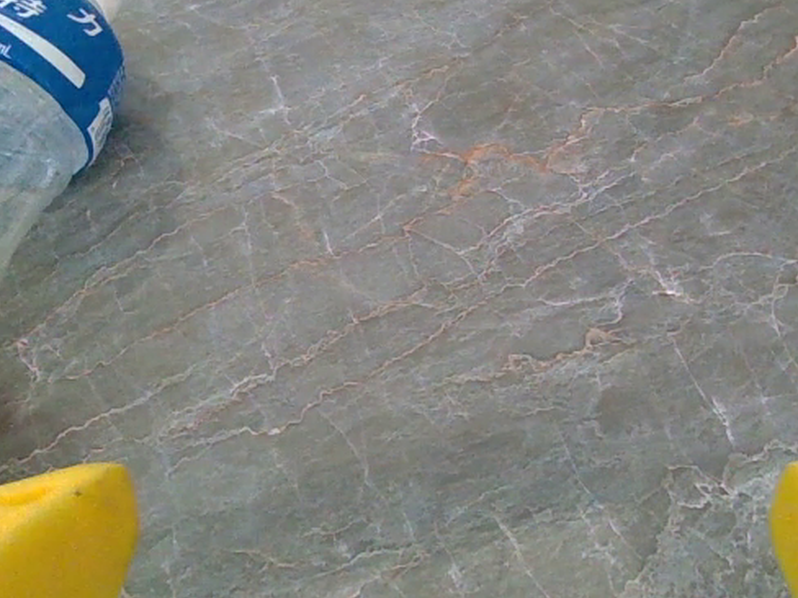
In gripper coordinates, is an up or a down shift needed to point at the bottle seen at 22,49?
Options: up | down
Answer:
up
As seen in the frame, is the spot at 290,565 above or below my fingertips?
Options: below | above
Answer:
below
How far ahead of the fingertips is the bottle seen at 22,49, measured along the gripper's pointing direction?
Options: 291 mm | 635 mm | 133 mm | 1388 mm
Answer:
133 mm
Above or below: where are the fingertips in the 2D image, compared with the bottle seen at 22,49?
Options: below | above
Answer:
below
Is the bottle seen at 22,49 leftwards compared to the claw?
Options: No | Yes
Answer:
Yes
